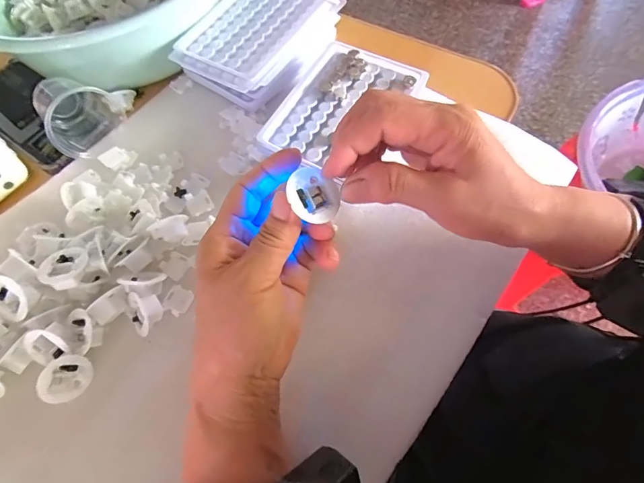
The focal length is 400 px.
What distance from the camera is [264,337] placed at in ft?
0.71

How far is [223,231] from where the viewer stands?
230 mm

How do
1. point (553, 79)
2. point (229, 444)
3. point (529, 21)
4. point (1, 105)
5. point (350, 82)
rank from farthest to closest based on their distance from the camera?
1. point (529, 21)
2. point (553, 79)
3. point (1, 105)
4. point (350, 82)
5. point (229, 444)

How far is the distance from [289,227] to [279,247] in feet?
0.04

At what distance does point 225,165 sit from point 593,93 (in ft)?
4.59

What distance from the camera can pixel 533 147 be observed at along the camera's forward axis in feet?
1.15

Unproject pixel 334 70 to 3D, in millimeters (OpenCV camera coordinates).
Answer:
(11, -150, 351)

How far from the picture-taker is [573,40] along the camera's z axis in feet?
4.56

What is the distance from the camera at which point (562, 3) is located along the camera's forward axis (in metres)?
1.47

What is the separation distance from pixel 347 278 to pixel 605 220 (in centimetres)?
16.6

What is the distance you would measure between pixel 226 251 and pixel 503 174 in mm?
155

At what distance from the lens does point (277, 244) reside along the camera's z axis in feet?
0.72

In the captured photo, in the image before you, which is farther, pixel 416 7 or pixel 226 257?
pixel 416 7

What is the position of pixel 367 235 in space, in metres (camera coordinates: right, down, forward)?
(0.035, -0.005, 0.308)

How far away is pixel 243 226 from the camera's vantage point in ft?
0.78

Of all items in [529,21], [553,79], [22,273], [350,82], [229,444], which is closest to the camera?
[229,444]

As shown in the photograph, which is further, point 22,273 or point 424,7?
point 424,7

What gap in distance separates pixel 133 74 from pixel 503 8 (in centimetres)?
157.9

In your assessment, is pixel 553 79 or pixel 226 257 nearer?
pixel 226 257

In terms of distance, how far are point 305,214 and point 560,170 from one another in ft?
0.84

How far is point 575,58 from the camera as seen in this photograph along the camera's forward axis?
53.18 inches

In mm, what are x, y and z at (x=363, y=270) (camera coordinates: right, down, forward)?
(31, 22, 303)

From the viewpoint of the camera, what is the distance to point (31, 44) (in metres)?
0.33
